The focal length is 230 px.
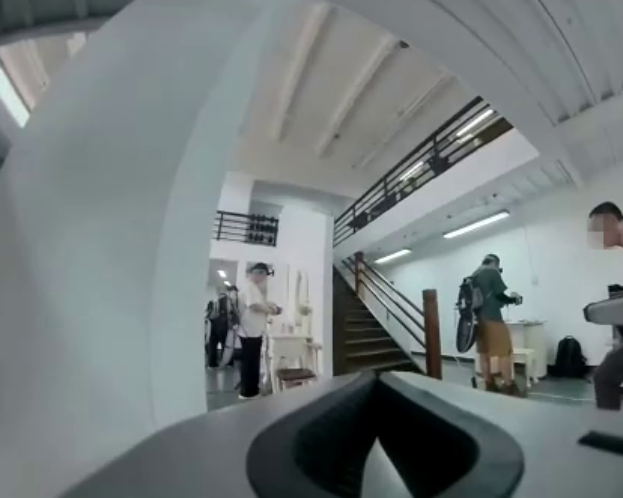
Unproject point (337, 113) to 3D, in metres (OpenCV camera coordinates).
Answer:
(0.535, -3.566, 5.522)

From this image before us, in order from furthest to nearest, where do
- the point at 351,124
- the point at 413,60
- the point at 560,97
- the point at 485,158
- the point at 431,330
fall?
1. the point at 351,124
2. the point at 413,60
3. the point at 431,330
4. the point at 485,158
5. the point at 560,97

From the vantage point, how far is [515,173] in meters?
1.73

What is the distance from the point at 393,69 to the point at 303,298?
5.07 meters

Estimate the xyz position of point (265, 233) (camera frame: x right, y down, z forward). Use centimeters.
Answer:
(-130.9, -42.8, 662.5)

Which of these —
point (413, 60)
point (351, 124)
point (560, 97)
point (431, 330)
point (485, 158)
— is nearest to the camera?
point (560, 97)

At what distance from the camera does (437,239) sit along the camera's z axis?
4137 mm

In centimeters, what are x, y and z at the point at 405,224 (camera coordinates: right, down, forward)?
(150.4, -41.3, 344.4)

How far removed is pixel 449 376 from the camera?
263.9 centimetres

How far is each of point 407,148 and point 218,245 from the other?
19.364 feet

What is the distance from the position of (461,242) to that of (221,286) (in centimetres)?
567.1

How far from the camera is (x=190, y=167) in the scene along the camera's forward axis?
23.2 centimetres

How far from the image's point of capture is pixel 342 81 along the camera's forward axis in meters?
4.68

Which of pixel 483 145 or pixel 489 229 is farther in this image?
pixel 489 229

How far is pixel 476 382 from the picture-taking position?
208.8 centimetres

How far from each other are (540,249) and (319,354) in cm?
329.0

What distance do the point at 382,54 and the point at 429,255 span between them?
4325 mm

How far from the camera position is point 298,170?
695.4cm

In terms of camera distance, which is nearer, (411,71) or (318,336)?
(318,336)

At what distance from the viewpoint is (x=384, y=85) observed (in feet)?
14.74

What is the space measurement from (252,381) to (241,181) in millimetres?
5234

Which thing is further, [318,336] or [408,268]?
[408,268]

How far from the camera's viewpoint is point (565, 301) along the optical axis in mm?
1681
